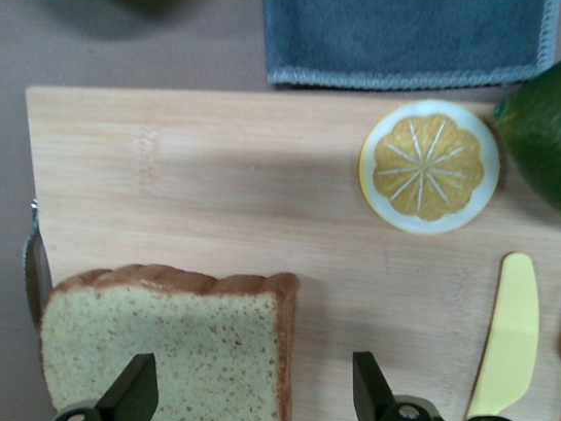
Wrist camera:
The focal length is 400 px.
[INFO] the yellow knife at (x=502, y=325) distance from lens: 18.4 centimeters
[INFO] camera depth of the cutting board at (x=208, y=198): 20.3 centimeters
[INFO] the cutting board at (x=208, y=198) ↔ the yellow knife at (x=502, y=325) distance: 15.4 centimeters
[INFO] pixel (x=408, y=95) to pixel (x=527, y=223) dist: 7.8 centimeters
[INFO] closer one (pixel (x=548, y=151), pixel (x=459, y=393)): pixel (x=548, y=151)
